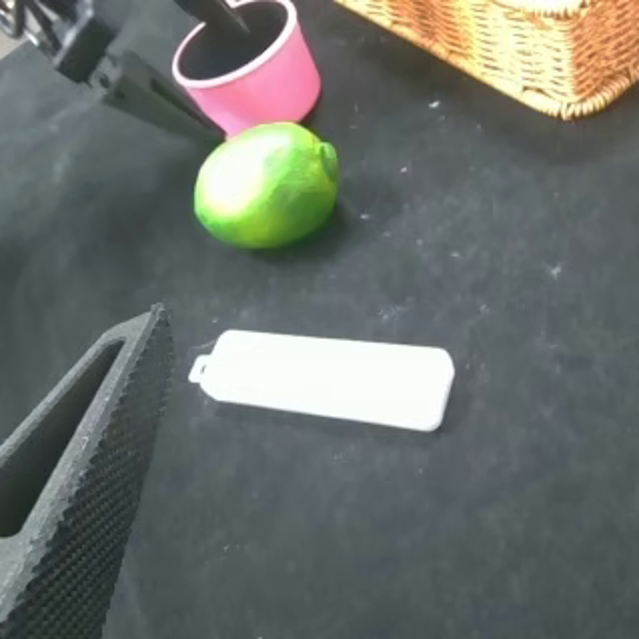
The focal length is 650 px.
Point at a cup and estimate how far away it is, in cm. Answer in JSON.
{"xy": [251, 81], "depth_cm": 39.8}
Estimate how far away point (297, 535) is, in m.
0.28
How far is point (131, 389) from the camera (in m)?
0.11
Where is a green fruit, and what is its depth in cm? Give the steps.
Location: (269, 173)
Edge pixels: (197, 185), (337, 185)
Size in the image = 337 - 197 = 140 px
True size: about 7.5 cm
Depth = focal length * true size / size in the image = 650 * 7.5 / 140 = 34.8 cm
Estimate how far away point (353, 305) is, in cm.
34.0
